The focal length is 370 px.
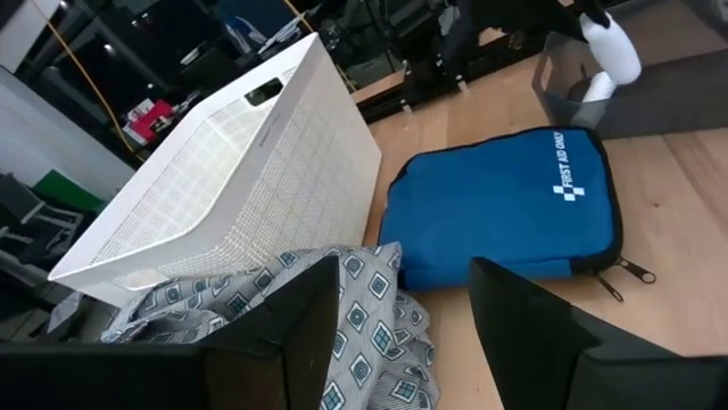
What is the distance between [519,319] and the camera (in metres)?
0.08

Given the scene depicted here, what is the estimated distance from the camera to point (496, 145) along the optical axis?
43.4cm

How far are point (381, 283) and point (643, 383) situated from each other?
287mm

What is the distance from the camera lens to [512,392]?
0.264 feet

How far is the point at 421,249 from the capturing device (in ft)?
1.26

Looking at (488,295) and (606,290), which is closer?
(488,295)

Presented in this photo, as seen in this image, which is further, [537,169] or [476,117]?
[476,117]

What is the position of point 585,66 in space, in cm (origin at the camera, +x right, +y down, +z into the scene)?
(27.8, -18.1, 46.7)

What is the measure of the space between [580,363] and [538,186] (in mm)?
340

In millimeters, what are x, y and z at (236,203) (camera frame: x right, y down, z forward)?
(-116, -4, 324)

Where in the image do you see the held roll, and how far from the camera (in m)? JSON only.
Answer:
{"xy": [602, 51], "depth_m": 0.330}

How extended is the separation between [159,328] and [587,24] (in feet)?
1.46

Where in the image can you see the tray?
(637, 84)

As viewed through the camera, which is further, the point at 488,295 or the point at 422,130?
the point at 422,130

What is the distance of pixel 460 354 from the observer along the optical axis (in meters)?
0.35

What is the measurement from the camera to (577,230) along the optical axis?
1.053 ft

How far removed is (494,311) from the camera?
88mm

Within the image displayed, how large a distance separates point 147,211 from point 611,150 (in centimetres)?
62.7

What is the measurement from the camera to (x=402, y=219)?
424mm
